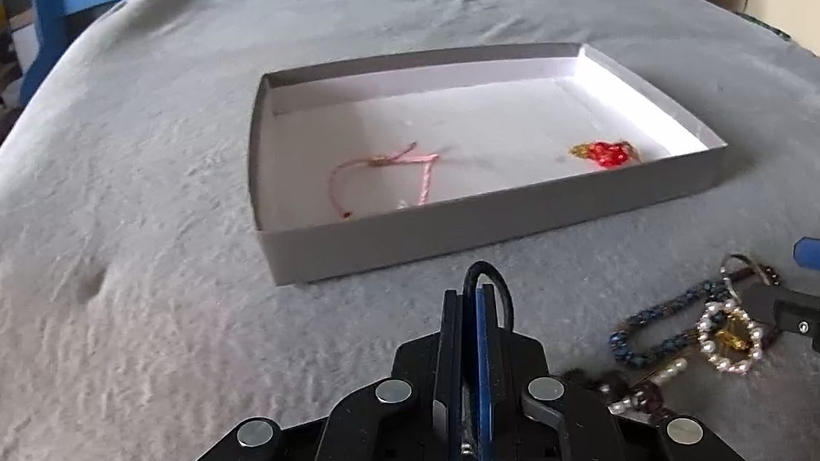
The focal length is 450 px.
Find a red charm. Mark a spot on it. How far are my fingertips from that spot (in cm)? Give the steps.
Where the fingertips would meet: at (470, 310), depth ≈ 13.1 cm
Red charm: at (605, 155), depth ≈ 28.9 cm
Ahead = object depth − fingertip depth = 28.9 − 13.1 = 15.8 cm
Right of the fingertips ≈ 9.0 cm
Down from the fingertips ≈ -6.1 cm
Straight-line distance = √(ahead² + right² + down²) = √(15.8² + 9.0² + (-6.1)²) = 19.2 cm
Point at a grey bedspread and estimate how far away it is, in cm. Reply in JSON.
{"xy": [102, 321], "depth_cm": 16.2}
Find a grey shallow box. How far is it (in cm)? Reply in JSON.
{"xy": [500, 115], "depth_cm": 34.2}
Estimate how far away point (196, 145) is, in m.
0.289
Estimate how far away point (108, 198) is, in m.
0.229
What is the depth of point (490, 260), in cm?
22.3
